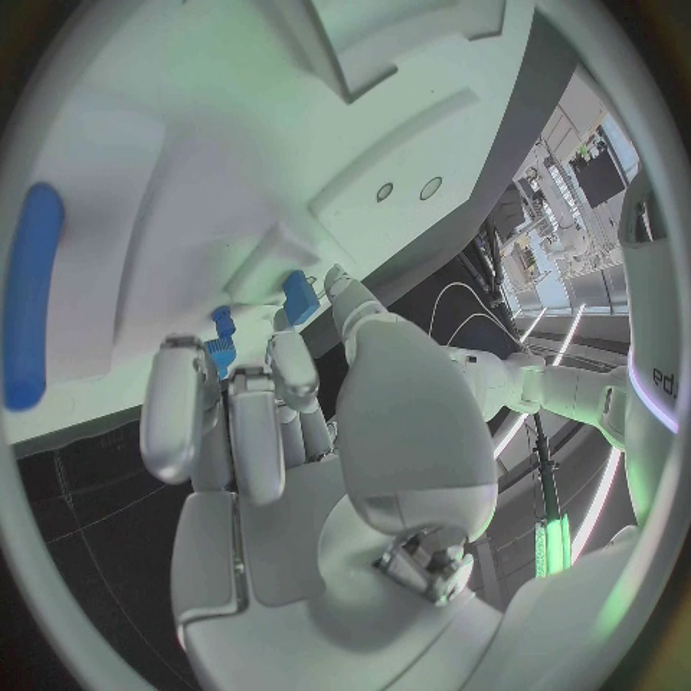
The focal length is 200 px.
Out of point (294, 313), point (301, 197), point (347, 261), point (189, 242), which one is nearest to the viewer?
point (189, 242)

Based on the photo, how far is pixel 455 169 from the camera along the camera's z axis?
4.44 inches

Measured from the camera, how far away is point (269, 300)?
140 mm

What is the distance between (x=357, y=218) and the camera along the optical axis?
113 mm

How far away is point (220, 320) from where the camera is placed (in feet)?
0.396

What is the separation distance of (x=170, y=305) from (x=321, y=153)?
100mm

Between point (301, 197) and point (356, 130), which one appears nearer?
point (356, 130)

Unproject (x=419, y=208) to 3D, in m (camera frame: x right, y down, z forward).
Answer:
(0.069, -0.094, 0.143)

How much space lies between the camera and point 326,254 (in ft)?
0.457

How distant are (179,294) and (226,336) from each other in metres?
0.045

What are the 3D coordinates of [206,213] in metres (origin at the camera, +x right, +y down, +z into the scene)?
(-0.053, -0.042, 0.060)

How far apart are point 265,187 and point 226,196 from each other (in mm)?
17

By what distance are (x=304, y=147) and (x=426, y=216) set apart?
15.4 centimetres

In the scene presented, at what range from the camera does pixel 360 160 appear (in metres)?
0.081

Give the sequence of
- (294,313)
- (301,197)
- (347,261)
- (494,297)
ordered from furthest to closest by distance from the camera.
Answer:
(494,297)
(347,261)
(294,313)
(301,197)

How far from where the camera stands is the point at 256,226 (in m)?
0.085

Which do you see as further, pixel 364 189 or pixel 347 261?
pixel 347 261

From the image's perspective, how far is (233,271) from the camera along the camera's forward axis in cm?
10.0

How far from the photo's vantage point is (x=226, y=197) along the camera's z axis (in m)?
0.061

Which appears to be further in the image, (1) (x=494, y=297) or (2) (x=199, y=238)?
(1) (x=494, y=297)

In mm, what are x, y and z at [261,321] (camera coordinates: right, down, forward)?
(-77, -18, 181)

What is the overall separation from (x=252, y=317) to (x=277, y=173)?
4.53 inches
